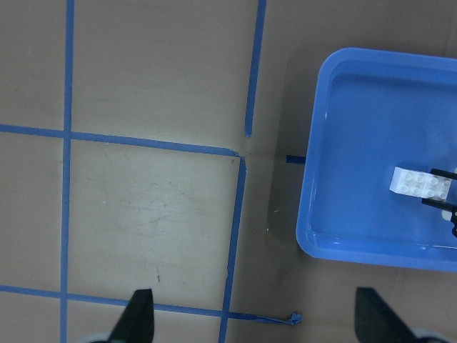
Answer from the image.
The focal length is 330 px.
Lining up the fingers on the blue tray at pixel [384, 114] means moving them 18.8 centimetres right and 10.4 centimetres up.
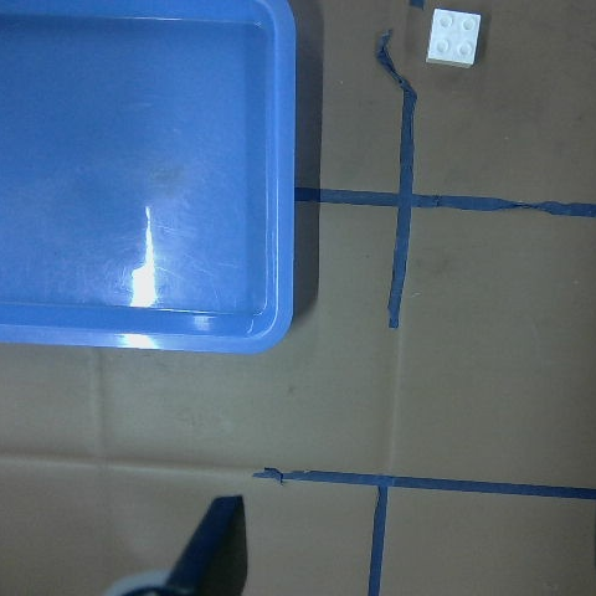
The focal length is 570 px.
Lining up the fingers on the blue tray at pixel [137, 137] means moving them 19.1 centimetres left and 15.3 centimetres up.
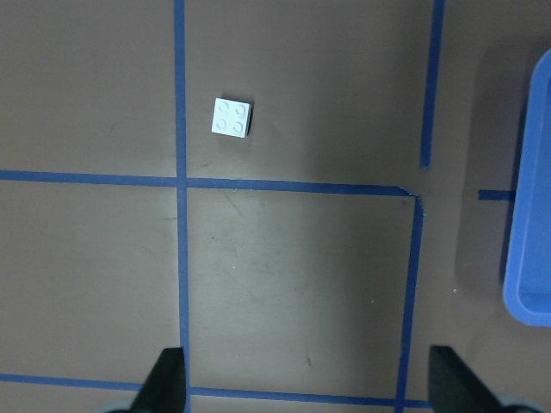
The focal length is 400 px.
Lining up the fingers on the block at pixel [232, 115] means moving them 5.3 centimetres left and 11.9 centimetres up.
